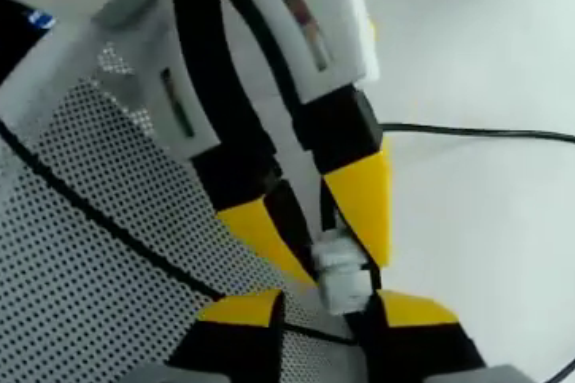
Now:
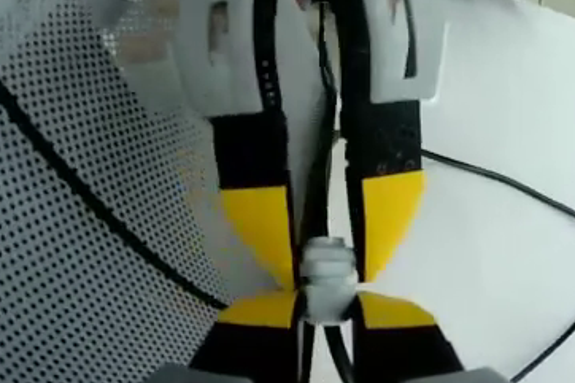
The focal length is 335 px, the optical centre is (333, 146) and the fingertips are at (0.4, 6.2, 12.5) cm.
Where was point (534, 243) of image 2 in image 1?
out of view
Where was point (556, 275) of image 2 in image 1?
out of view
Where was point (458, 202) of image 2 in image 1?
[500, 170]
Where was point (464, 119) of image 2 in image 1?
[486, 90]
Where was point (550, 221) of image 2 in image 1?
out of view
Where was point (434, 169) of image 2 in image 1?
[467, 143]
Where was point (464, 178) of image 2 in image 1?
[500, 144]
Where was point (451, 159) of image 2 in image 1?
[482, 130]
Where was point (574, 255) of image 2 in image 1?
out of view
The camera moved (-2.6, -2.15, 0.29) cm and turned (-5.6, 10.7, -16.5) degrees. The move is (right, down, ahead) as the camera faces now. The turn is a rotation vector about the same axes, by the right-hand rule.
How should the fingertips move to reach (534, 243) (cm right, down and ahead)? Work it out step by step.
In image 1: out of view, so can't triangulate
Estimated depth ~ 25.6 cm
Right of the camera ~ 18.3 cm
Down from the camera ~ 8.9 cm
From the fingertips = (right, down, depth) - fingertips = (18.3, 8.9, 25.6) - (0.4, 6.2, 12.5) = (17.9, 2.7, 13.1) cm
Would the fingertips close on that exact spot? no
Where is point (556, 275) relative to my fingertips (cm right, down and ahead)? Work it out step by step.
In image 1: out of view, so can't triangulate
Estimated depth ~ 23.8 cm
Right of the camera ~ 20.3 cm
Down from the camera ~ 11.7 cm
From the fingertips = (right, down, depth) - fingertips = (20.3, 11.7, 23.8) - (0.4, 6.2, 12.5) = (19.9, 5.5, 11.3) cm
Would the fingertips close on that exact spot? no
